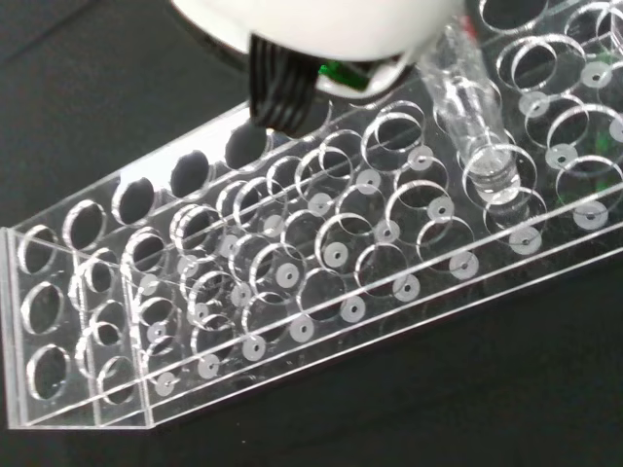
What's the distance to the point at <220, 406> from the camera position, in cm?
25.8 cm
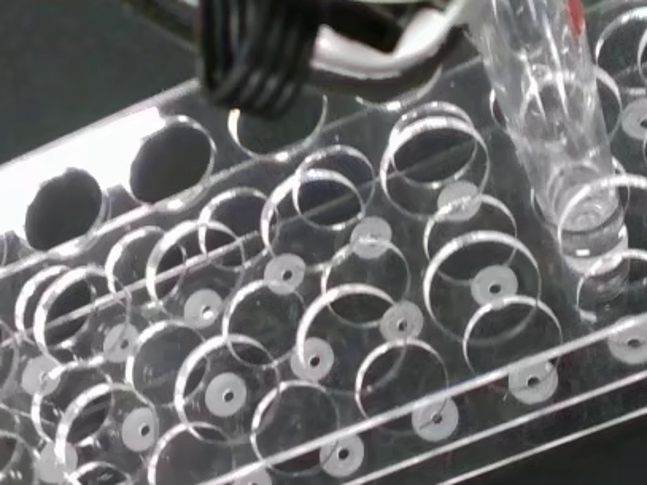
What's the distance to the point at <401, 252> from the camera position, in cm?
24.0 cm
